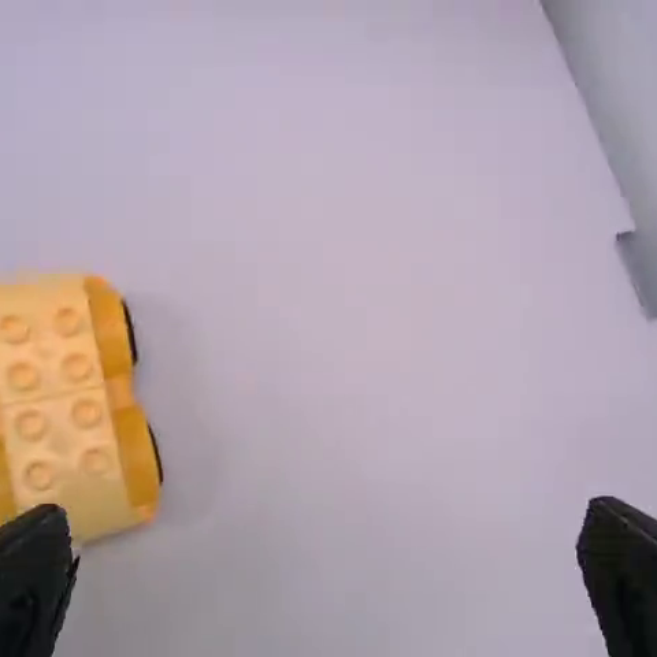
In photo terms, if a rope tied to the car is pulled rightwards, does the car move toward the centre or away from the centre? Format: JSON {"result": "toward the centre"}
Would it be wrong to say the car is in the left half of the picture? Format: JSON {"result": "no"}
